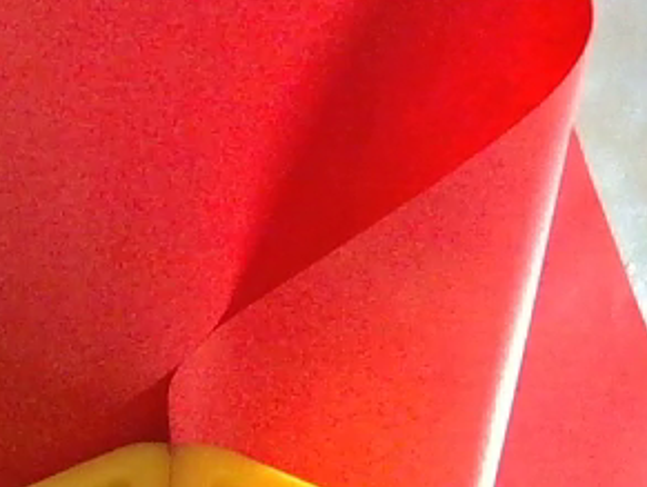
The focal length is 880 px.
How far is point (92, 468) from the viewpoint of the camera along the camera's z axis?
3.29 inches

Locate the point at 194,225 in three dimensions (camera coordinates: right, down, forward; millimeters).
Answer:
(-13, -2, 91)

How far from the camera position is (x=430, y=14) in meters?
0.110

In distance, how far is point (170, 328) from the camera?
0.091m

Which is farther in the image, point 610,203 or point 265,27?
point 610,203

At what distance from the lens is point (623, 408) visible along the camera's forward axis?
0.169m

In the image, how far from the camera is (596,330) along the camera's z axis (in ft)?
0.515

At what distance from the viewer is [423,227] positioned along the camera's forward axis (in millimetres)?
112

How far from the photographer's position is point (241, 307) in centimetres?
9.6

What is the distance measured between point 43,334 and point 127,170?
0.058 ft

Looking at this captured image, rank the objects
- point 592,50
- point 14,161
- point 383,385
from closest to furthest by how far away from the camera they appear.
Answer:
point 14,161
point 383,385
point 592,50

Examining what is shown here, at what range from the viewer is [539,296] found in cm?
14.2

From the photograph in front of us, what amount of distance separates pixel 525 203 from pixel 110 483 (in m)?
0.069

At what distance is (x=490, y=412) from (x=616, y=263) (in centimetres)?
4.9

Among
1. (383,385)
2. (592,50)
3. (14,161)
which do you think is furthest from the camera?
(592,50)

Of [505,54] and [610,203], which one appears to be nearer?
[505,54]

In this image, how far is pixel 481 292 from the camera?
0.390ft

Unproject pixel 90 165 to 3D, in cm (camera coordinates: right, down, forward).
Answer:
(-2.2, -0.7, 8.1)

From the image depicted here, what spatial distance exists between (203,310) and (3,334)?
0.023 meters

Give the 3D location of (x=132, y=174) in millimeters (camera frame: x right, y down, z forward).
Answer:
(-19, -7, 84)

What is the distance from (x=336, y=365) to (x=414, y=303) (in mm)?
13

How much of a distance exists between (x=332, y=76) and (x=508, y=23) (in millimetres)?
32

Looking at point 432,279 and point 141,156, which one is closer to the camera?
point 141,156
